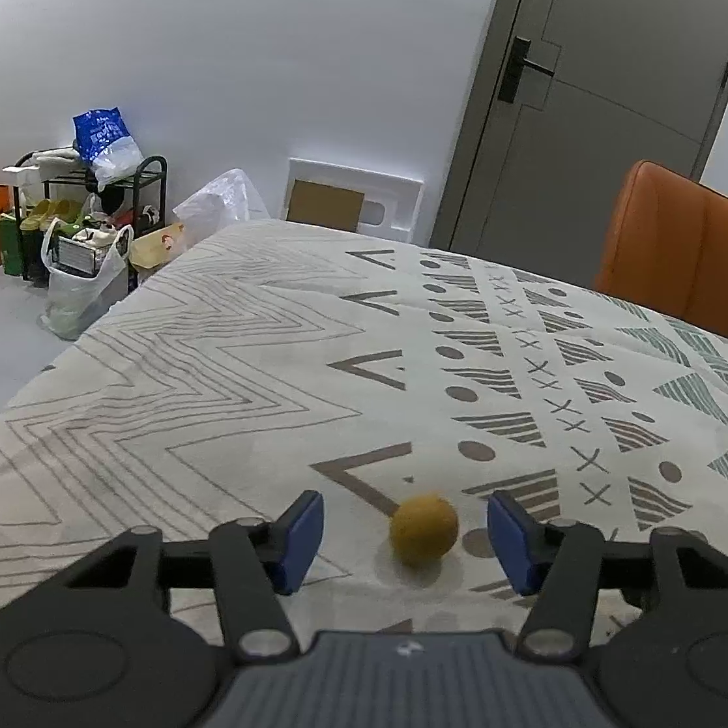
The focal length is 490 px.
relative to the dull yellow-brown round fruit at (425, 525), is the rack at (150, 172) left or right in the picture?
left
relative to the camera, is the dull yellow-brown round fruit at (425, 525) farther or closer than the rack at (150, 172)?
closer
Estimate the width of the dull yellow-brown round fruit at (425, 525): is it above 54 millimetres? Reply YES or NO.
NO
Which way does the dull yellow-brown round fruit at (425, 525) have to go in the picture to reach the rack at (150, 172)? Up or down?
up
